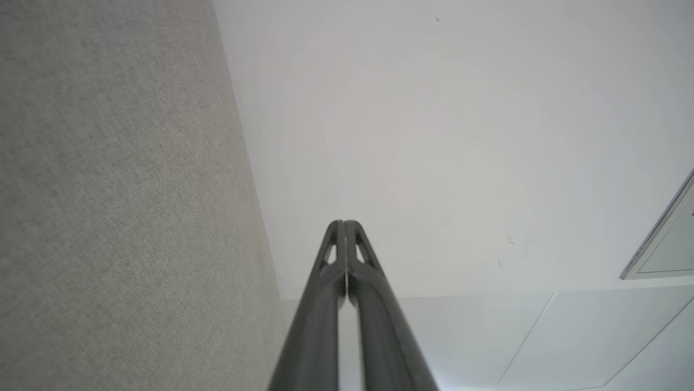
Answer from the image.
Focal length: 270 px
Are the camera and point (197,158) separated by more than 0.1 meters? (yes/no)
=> yes
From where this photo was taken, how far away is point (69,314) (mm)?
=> 136 millimeters
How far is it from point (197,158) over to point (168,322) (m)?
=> 0.145 meters
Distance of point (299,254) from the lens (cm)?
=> 72.7 centimeters
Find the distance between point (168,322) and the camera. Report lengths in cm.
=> 20.9 centimeters
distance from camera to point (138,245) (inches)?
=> 7.2 inches
